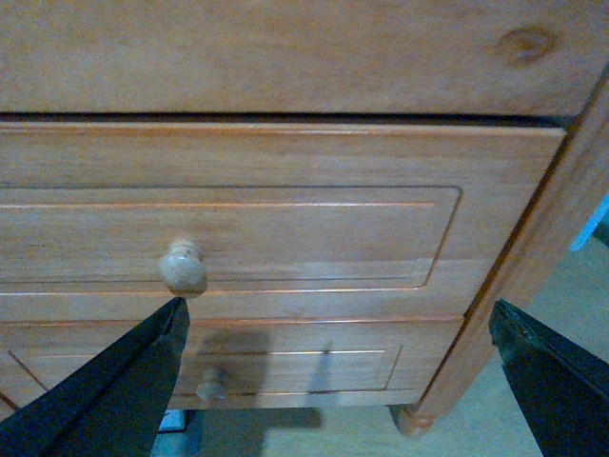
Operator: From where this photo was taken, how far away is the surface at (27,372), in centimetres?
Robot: 28.7 centimetres
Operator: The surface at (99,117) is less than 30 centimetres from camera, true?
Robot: Yep
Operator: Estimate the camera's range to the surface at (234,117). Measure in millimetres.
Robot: 162 millimetres
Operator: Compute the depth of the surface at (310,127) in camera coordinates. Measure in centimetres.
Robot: 16.0 centimetres
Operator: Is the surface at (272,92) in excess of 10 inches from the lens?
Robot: Nope
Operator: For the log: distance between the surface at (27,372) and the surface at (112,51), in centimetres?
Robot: 26.8 centimetres
